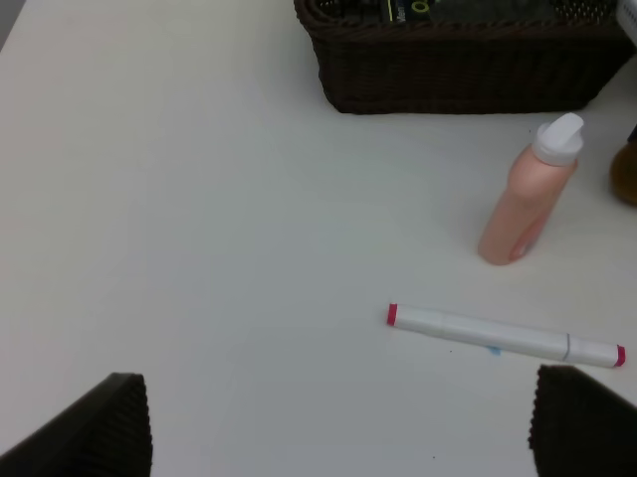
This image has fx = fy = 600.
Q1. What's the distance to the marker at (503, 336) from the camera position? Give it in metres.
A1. 0.408 metres

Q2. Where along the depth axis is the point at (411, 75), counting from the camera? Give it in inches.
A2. 19.0 inches

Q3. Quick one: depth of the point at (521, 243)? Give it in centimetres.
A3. 43.1 centimetres

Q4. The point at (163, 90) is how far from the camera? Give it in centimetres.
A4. 53.8 centimetres

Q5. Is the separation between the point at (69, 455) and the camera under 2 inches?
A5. No

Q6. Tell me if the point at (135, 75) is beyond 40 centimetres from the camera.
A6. Yes

